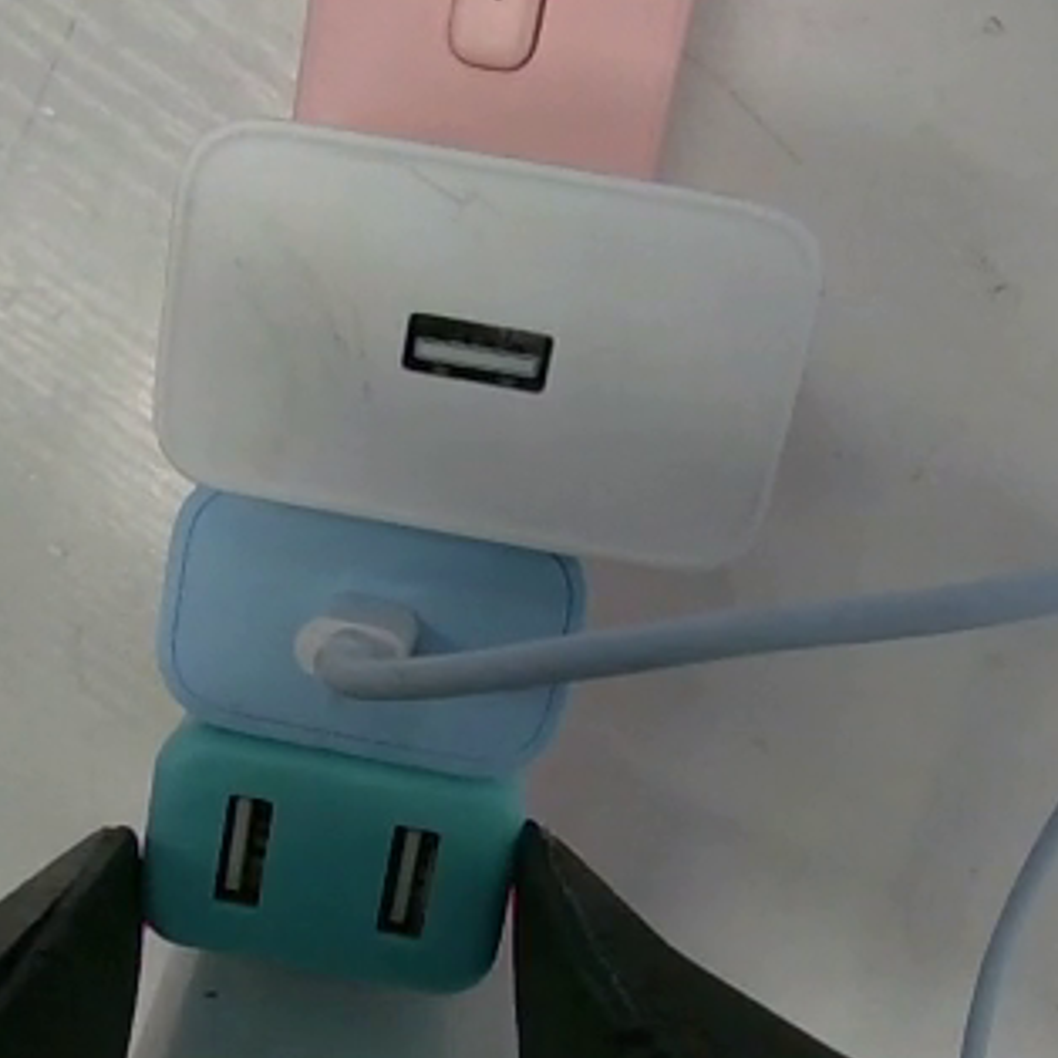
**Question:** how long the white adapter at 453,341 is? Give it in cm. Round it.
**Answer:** About 5 cm, I think.

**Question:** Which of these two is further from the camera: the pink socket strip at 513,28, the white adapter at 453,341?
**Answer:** The pink socket strip sits farther back.

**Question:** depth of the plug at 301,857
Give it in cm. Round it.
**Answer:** Maybe 14 cm.

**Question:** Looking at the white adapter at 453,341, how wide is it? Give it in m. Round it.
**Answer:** Roughly 0.03 m.

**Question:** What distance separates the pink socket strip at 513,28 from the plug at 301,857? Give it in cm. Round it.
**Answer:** Just about 10 cm.

